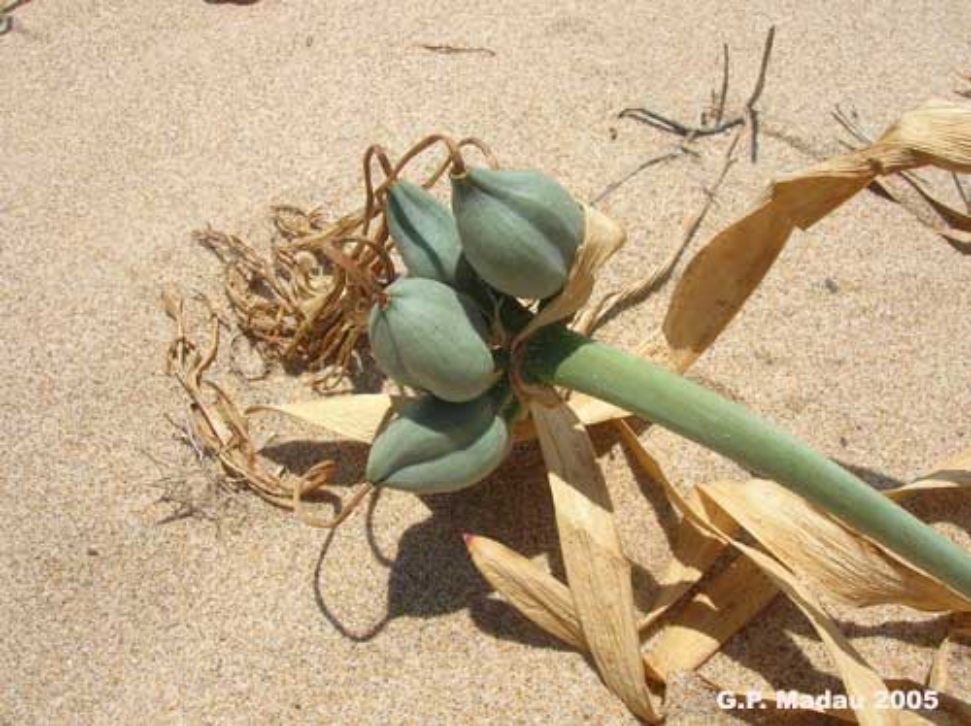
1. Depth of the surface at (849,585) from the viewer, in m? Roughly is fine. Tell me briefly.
The depth of the surface at (849,585) is 0.31 m.
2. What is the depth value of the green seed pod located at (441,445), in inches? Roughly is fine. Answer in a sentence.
The z-distance from the camera to the green seed pod located at (441,445) is 12 in.
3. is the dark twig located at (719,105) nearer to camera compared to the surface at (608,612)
no
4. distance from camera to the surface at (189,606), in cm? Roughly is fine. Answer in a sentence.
From the lens, the surface at (189,606) is about 33 cm away.
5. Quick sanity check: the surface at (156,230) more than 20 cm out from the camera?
yes
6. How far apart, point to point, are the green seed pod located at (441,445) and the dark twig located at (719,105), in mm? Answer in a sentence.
The 3D distance between the green seed pod located at (441,445) and the dark twig located at (719,105) comes to 170 mm.
